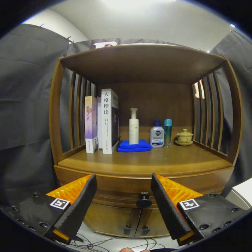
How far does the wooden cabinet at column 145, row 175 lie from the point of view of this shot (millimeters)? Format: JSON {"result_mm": 248}
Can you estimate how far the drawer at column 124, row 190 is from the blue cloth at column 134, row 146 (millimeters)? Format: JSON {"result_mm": 216}
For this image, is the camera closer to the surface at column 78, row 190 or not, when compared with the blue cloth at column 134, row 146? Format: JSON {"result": true}
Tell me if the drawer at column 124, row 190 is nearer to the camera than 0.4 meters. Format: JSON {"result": true}
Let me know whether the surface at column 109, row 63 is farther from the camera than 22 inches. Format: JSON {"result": false}
